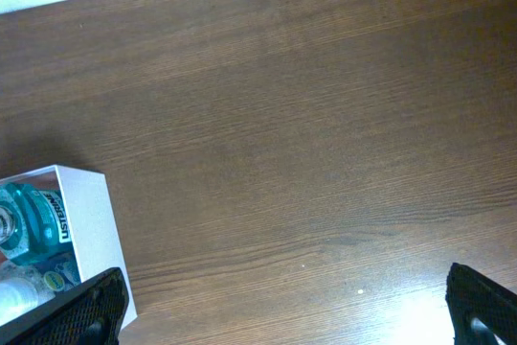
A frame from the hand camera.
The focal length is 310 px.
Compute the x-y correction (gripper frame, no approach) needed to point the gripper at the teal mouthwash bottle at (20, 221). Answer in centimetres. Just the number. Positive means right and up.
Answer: (-23.1, -8.6)
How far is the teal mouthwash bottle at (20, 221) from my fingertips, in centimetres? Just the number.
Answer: 29.4
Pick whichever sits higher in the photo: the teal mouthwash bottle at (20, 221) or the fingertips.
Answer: the teal mouthwash bottle at (20, 221)
